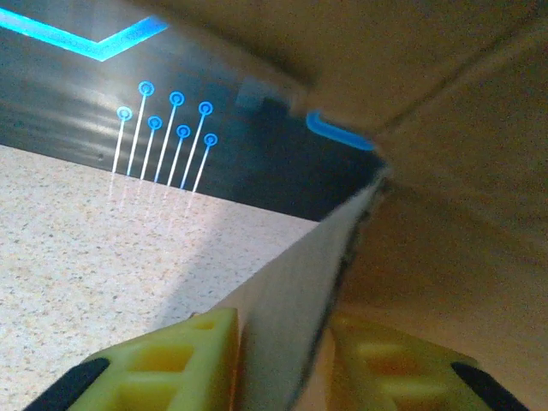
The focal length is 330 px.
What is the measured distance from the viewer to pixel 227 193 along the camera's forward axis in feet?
1.637

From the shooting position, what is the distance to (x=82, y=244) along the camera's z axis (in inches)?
13.11

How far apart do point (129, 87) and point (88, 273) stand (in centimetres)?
22.2

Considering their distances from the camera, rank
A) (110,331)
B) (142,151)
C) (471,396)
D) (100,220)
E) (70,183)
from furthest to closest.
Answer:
(142,151) → (70,183) → (100,220) → (110,331) → (471,396)

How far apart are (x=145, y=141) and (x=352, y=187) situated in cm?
31.2

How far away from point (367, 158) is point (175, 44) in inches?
12.11

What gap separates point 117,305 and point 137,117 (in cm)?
23.6

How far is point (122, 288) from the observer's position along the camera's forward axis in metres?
0.310

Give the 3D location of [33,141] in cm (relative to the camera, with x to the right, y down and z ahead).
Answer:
(-29.9, -7.9, 41.1)

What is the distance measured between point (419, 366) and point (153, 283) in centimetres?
30.8

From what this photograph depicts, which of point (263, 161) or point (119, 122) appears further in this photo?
point (263, 161)

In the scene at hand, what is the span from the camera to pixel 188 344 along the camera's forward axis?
0.215ft

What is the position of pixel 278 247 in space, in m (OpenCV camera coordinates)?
(0.007, 0.058, 0.460)

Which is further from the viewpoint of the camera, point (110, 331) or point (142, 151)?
point (142, 151)

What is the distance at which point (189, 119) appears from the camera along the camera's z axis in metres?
0.429

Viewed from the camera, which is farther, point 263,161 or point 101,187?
point 263,161

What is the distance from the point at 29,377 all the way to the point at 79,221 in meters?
0.169

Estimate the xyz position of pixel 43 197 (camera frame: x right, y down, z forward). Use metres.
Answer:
(-0.254, -0.008, 0.363)

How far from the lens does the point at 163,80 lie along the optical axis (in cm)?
39.8

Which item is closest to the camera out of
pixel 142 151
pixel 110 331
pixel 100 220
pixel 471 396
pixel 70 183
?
pixel 471 396

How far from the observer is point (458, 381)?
57 millimetres

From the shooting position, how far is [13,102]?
382mm

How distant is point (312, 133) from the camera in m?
0.469
